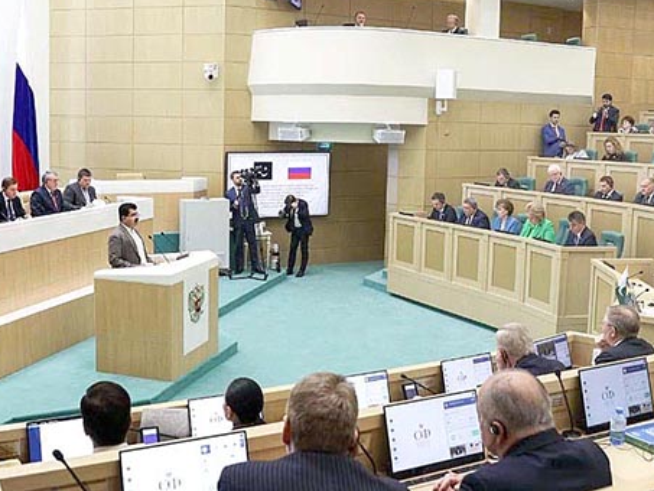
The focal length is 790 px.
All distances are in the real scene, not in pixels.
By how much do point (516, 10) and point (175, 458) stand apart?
14125 millimetres

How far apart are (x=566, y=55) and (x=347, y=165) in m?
3.95

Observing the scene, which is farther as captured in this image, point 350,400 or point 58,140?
point 58,140

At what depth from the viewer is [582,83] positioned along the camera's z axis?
12.9 m

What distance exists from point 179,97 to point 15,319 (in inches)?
251

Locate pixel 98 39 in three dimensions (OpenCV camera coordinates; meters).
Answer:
(-3.62, -3.26, 12.33)

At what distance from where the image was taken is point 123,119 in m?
12.4

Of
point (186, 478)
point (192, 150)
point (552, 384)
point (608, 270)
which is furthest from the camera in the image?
point (192, 150)

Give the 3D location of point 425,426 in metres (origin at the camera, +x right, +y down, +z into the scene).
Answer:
(0.39, 0.73, 3.27)

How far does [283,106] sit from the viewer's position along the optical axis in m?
11.7

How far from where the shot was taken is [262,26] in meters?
12.1

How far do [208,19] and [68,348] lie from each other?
638 centimetres

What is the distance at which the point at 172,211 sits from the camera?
11238mm

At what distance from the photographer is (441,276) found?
32.8 ft

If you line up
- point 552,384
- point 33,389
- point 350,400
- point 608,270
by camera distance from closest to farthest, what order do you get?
point 350,400 → point 552,384 → point 33,389 → point 608,270

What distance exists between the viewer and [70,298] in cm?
740

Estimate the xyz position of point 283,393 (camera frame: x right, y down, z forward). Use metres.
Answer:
(-0.20, 0.68, 3.69)

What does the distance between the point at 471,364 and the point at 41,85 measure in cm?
1014

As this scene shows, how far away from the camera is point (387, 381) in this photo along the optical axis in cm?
385

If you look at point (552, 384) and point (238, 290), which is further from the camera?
point (238, 290)

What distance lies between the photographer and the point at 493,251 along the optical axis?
359 inches

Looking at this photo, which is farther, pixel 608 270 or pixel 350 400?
pixel 608 270

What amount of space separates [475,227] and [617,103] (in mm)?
6494
